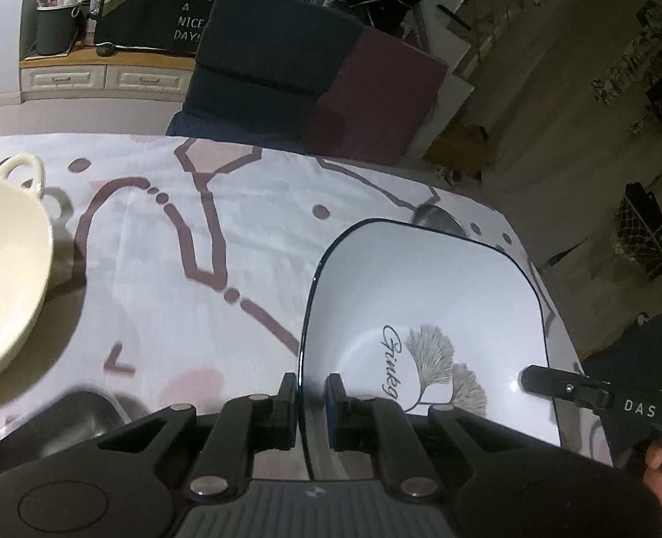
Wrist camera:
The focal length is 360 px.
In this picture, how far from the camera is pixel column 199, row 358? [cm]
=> 23.5
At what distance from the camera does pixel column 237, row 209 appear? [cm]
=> 33.4
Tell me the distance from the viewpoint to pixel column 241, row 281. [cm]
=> 28.9
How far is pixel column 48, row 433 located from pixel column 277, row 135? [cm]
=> 104.9
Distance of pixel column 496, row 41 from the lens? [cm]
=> 174.5
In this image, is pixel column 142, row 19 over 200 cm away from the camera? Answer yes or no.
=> no
